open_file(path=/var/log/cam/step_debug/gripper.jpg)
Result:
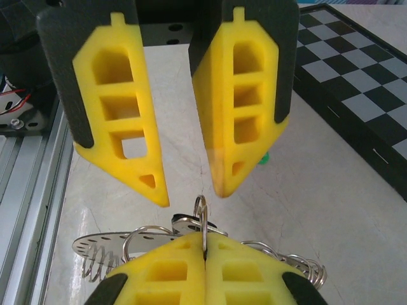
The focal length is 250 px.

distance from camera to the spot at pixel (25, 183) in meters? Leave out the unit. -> 0.270
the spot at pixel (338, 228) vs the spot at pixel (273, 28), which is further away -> spot at pixel (338, 228)
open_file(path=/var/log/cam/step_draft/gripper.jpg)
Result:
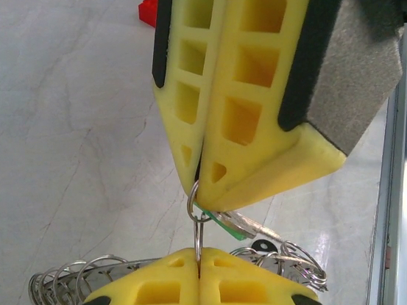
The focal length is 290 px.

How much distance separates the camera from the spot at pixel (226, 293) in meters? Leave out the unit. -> 0.071
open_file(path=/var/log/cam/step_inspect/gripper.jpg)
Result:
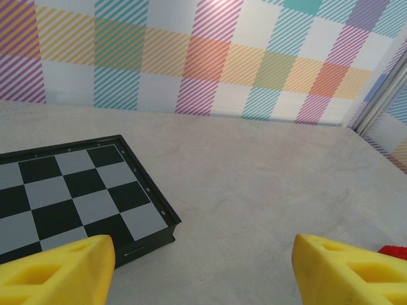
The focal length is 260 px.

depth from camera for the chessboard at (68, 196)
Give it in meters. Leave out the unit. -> 0.285
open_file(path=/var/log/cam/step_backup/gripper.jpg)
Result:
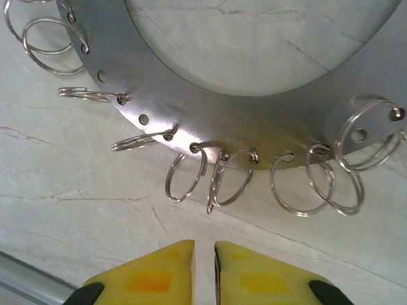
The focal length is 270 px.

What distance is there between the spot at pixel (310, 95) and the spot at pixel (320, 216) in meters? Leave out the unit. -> 0.046
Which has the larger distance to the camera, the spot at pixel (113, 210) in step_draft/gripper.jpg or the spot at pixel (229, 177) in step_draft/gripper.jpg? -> spot at pixel (113, 210) in step_draft/gripper.jpg
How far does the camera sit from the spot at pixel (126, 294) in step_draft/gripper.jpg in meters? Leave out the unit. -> 0.064
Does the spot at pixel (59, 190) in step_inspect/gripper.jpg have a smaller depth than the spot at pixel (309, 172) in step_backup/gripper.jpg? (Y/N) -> N
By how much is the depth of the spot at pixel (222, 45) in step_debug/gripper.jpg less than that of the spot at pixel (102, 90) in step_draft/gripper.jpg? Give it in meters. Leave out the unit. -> 0.230
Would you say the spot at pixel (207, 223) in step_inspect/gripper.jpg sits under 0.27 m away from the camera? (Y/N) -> N
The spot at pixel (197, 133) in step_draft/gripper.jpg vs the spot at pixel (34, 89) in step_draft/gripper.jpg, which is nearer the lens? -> spot at pixel (197, 133) in step_draft/gripper.jpg
